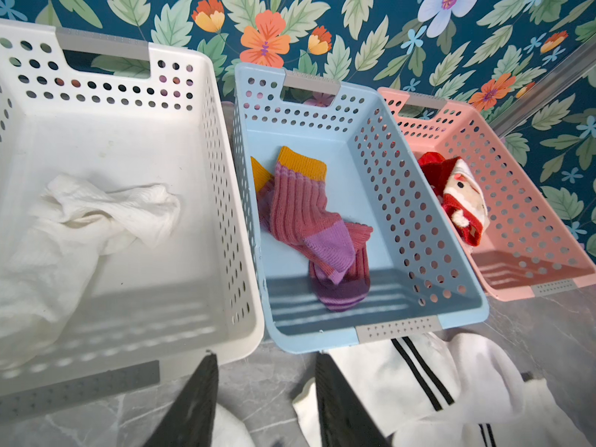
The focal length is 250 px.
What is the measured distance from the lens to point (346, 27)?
366 millimetres

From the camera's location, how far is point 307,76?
323 millimetres

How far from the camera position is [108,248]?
0.204 metres

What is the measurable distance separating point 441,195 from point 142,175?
1.108 feet

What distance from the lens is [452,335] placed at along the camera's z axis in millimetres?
328

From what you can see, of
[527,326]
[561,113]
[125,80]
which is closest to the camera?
[125,80]

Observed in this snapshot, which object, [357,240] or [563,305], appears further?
[563,305]

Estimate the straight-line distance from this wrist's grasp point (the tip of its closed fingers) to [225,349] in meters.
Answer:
0.065

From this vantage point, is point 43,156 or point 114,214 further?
point 43,156

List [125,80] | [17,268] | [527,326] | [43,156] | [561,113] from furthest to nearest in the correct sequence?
[561,113] > [527,326] > [125,80] > [43,156] > [17,268]

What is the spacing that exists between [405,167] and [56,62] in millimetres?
394

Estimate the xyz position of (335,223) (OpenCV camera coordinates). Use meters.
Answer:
(0.033, 0.000, 0.240)

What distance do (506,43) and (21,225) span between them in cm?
72.4

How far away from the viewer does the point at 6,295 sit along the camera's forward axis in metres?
0.146

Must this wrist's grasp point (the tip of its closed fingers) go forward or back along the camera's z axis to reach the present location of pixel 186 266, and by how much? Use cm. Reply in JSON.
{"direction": "forward", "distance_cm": 14.1}

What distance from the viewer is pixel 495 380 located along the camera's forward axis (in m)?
0.310

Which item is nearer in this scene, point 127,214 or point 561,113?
point 127,214

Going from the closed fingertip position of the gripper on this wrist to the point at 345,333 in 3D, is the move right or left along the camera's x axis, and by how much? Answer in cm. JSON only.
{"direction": "right", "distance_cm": 4.3}

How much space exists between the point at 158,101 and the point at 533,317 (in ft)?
1.906

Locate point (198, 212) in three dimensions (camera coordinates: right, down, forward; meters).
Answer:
(-0.110, -0.011, 0.265)

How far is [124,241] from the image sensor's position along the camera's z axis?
0.706 ft

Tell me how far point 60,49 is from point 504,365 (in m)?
0.571

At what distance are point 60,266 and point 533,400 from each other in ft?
1.650

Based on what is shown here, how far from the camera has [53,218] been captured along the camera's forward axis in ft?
0.584

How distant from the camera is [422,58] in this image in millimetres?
447

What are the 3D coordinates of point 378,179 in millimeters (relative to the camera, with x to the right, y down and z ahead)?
(110, -57, 362)

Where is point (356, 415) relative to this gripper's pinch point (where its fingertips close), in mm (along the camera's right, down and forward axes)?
(25, -4, -28)
